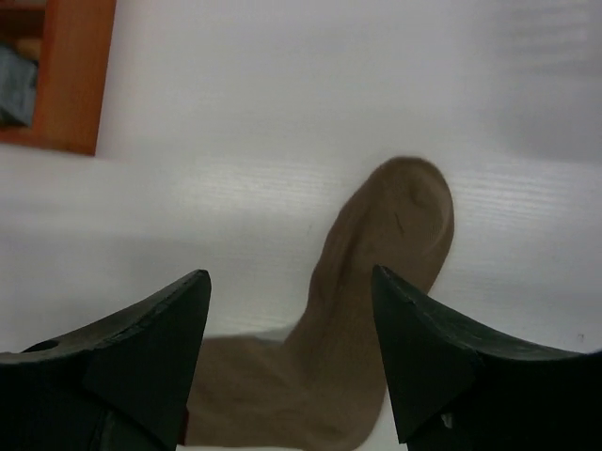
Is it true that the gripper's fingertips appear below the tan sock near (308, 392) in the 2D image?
no
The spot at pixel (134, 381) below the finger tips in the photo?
yes
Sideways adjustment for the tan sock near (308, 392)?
0.3 inches right
